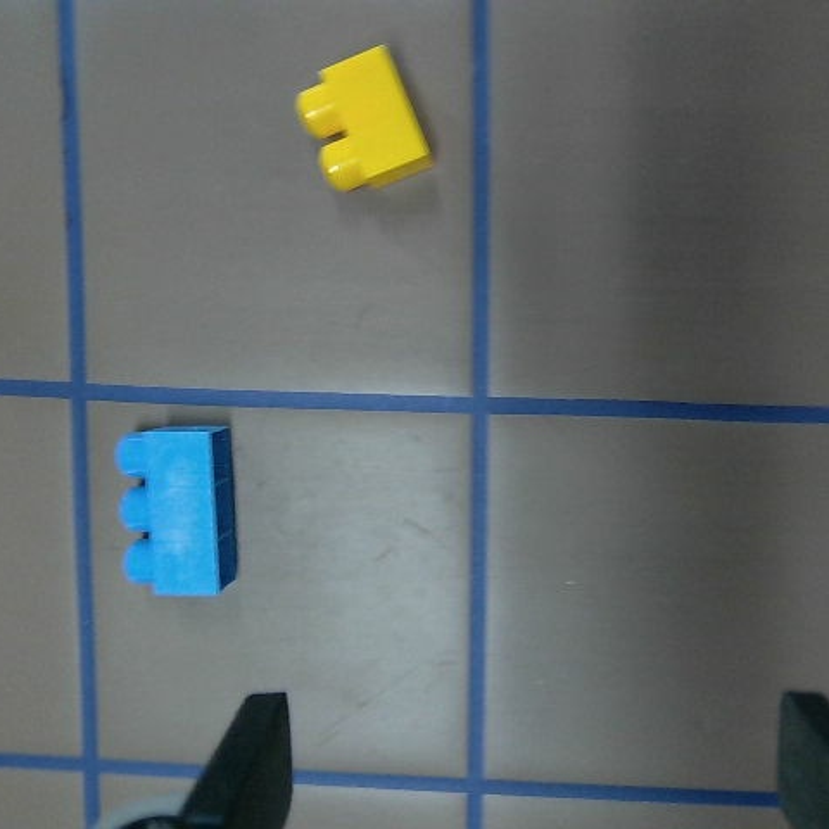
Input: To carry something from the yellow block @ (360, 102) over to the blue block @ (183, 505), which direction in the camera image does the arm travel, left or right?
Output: left
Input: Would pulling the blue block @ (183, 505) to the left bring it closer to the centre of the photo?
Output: no
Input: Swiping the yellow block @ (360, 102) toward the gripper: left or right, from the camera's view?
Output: right
